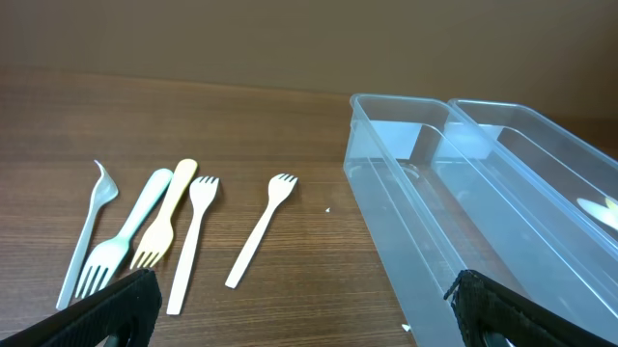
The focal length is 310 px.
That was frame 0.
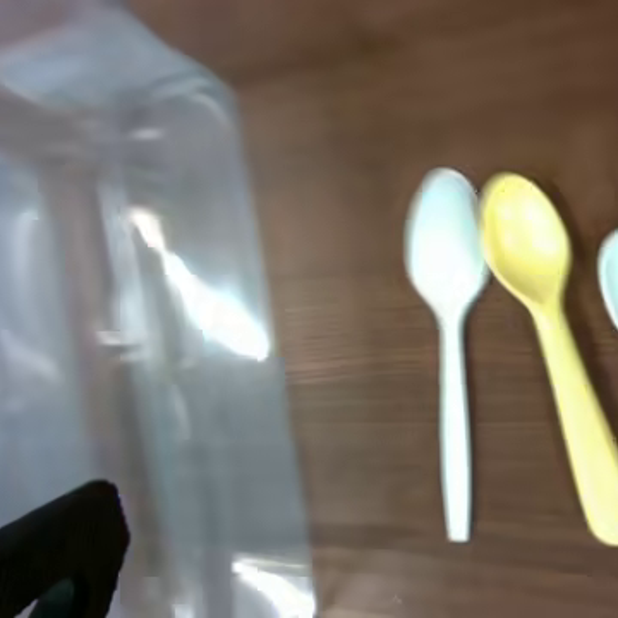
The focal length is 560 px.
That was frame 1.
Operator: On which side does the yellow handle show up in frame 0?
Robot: left
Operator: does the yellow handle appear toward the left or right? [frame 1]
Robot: right
